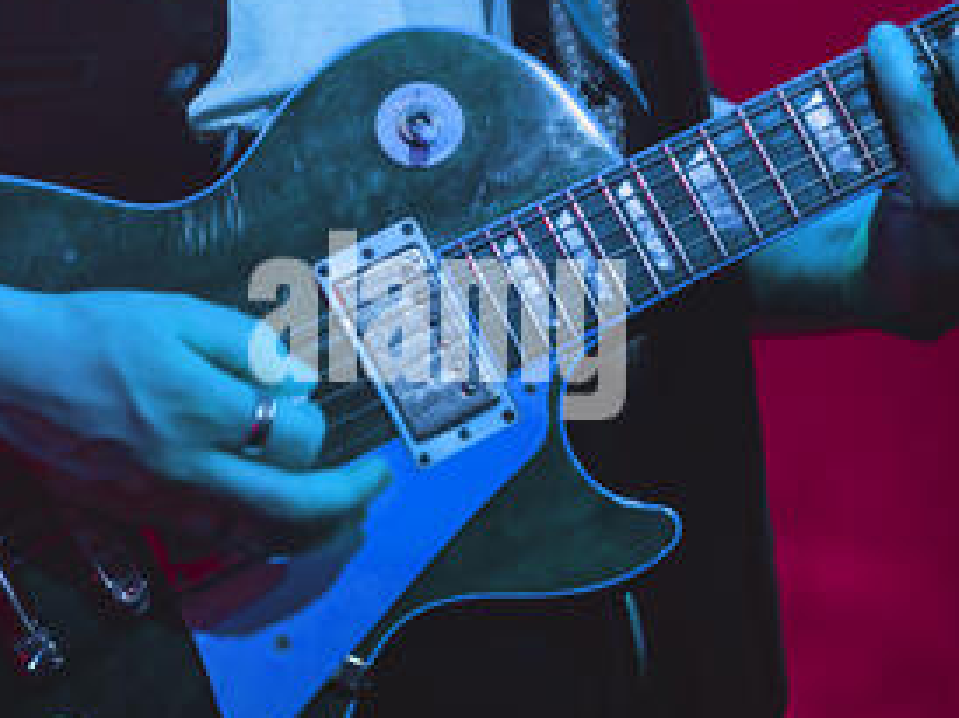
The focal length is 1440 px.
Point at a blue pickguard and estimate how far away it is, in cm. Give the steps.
Pixel: (348, 579)
Edges: (215, 695), (547, 404)
Span in the image = sqrt((547 - 215)**2 + (695 - 404)**2) = 441 px
True span ~ 17.1 cm
Depth = focal length * true span / span in the image = 1440 * 17.1 / 441 = 55.8 cm
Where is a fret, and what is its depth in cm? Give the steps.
Pixel: (498, 309)
Edges: (463, 243), (516, 366)
Span in the image = sqrt((516 - 463)**2 + (366 - 243)**2) = 134 px
True span ~ 5.4 cm
Depth = focal length * true span / span in the image = 1440 * 5.4 / 134 = 58.0 cm
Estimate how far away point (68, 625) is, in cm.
53.5
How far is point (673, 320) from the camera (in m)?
0.645
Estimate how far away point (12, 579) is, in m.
0.531
